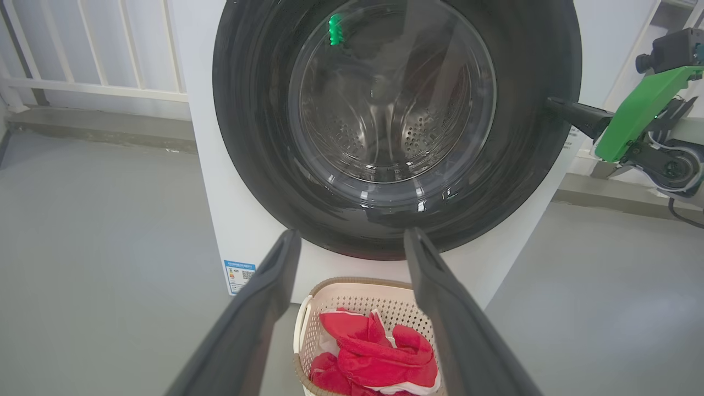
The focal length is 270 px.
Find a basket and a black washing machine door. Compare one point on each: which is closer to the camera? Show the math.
Basket: at (352, 282), depth ~ 56.9 cm
Black washing machine door: at (264, 137), depth ~ 39.8 cm
Compare the depths: 39.8 < 56.9
Answer: black washing machine door
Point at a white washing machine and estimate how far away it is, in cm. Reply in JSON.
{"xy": [206, 163], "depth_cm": 44.9}
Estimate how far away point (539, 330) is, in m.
0.682
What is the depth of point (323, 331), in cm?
55.2
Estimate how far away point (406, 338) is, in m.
0.482
